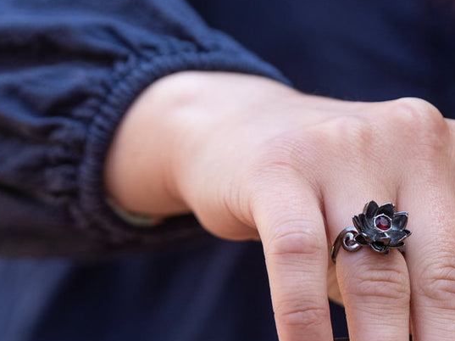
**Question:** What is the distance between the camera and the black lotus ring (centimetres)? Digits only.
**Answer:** 33.8

